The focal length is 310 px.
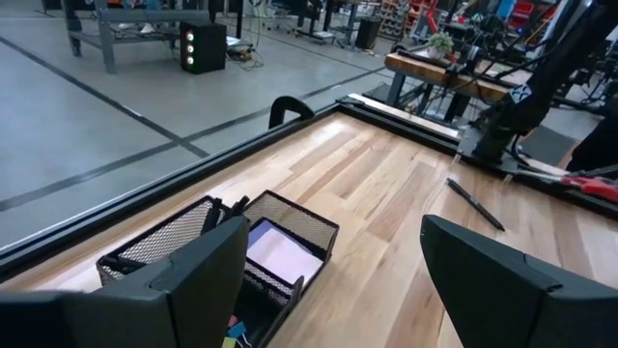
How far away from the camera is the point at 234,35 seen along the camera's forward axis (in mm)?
4703

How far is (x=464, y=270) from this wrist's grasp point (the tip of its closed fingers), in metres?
0.041

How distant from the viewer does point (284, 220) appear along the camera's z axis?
39.1cm

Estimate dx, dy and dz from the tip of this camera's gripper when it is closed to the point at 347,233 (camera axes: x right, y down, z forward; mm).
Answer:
(40, 60, 326)

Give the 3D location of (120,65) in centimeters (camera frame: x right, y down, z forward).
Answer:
(-202.6, -118.2, 329.1)

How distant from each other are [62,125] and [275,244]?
2476 millimetres

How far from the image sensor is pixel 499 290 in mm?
70

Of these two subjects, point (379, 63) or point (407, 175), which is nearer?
point (407, 175)

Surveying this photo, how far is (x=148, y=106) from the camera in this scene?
102.69 inches

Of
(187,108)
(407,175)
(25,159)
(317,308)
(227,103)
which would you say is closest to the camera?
(317,308)

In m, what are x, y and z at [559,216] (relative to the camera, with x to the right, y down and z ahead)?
(0.465, 0.074, 0.579)

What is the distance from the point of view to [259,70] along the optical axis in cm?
396.8

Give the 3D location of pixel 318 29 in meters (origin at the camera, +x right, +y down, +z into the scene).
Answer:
(0.132, -2.718, 5.762)

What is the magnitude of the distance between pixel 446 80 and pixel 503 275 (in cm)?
175.0

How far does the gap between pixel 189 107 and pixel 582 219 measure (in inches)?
108.49

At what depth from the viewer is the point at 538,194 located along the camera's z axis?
63.4cm

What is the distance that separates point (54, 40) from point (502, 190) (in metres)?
4.687

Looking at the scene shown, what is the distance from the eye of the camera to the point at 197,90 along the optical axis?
3110mm

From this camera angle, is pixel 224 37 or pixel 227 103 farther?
pixel 224 37

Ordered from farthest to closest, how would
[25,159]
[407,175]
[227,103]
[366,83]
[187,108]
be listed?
[366,83] → [227,103] → [187,108] → [25,159] → [407,175]

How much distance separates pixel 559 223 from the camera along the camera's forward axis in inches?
21.89

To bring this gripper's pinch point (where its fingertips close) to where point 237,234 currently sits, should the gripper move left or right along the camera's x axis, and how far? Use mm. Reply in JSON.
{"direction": "left", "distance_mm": 32}

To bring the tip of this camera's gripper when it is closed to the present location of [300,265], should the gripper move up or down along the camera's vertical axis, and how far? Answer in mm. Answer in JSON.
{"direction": "down", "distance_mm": 81}

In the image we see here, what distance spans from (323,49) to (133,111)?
11.974 feet

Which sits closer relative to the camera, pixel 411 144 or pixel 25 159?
pixel 411 144

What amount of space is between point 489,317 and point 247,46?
463.4cm

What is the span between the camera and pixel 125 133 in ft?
7.210
